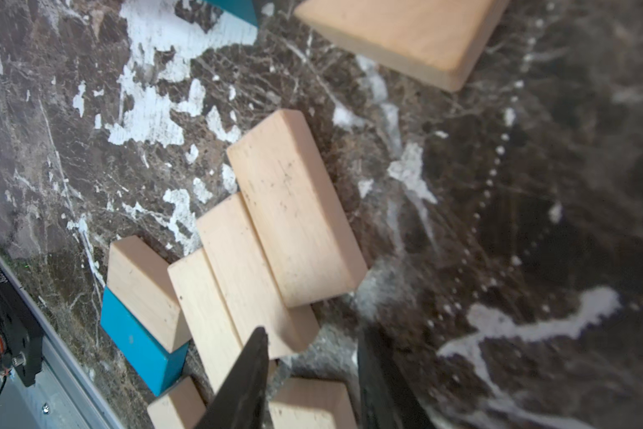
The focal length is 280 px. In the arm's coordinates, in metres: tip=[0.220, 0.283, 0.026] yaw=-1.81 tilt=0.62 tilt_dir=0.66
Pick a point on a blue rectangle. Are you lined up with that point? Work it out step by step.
Blue rectangle: at (156, 364)
Going straight down, the gripper lands at: (333, 320)
Gap right in the image ≈ -0.096 m
Gap up in the image ≈ -0.044 m
Image right, in the arm's axes = (cos(yaw), sin(yaw)) = (cos(-1.81), sin(-1.81)) = (-0.237, -0.972)
Image up, in the arm's axes = (-sin(yaw), cos(yaw)) = (0.972, -0.237)
Move = gap right × image right + gap up × image up = -0.096 × (-0.237, -0.972) + (-0.044) × (0.972, -0.237) = (-0.020, 0.104) m
New position = tip + move = (0.220, 0.283) + (-0.020, 0.104) = (0.200, 0.387) m
Distance to move = √((-0.020)² + 0.104²) = 0.106 m
Lined up (within 0.02 m)? 0.106 ≥ 0.02, so no
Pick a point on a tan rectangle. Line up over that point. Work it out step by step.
Tan rectangle: at (318, 265)
Going straight down, the gripper lands at: (333, 320)
Gap right in the image ≈ 0.001 m
Gap up in the image ≈ 0.026 m
Image right, in the arm's axes = (cos(yaw), sin(yaw)) = (cos(-1.81), sin(-1.81)) = (-0.237, -0.972)
Image up, in the arm's axes = (-sin(yaw), cos(yaw)) = (0.972, -0.237)
Move = gap right × image right + gap up × image up = 0.001 × (-0.237, -0.972) + 0.026 × (0.972, -0.237) = (0.025, -0.007) m
New position = tip + move = (0.220, 0.283) + (0.025, -0.007) = (0.245, 0.276) m
Distance to move = √(0.025² + (-0.007)²) = 0.026 m
Already lined up (within 0.02 m)? 0.026 ≥ 0.02, so no
